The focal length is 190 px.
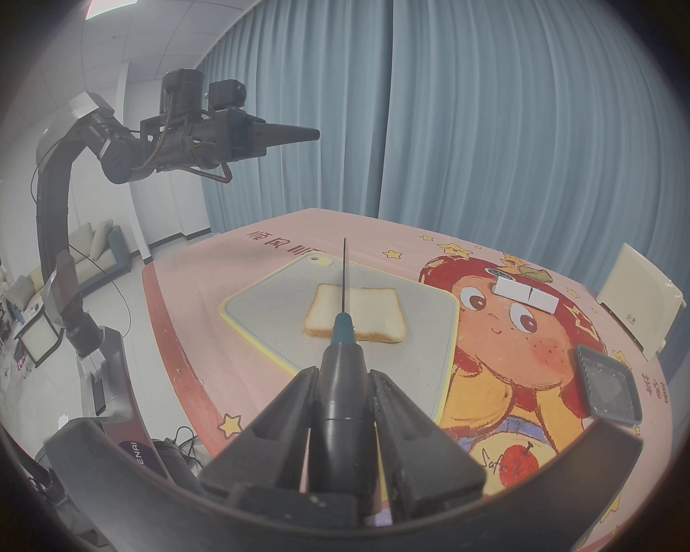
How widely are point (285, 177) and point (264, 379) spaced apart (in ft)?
5.096

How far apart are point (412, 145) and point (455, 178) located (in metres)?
0.274

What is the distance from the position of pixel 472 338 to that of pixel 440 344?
0.152ft

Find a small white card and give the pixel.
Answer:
(526, 294)

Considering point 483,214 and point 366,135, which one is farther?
point 366,135

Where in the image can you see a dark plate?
[608, 384]

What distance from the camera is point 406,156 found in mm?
837

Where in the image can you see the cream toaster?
[639, 296]

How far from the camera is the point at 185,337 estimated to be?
0.160 metres

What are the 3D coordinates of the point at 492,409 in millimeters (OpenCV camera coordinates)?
(122, 111, 108)

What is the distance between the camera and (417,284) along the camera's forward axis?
10.14 inches

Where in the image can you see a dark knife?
(344, 281)

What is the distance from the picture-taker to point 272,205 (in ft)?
5.161

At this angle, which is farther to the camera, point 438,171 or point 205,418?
point 438,171

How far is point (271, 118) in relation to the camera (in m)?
1.157

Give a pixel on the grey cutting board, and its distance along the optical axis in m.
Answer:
[276,306], 0.211 m

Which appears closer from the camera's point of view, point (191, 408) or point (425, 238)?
point (191, 408)

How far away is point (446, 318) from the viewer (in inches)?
7.77

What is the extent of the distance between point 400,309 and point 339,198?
3.572 ft

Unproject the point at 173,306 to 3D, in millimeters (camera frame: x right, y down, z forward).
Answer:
(-236, 41, 200)

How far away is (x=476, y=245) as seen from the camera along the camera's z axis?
1.408ft

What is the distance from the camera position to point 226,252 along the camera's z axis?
0.345 metres
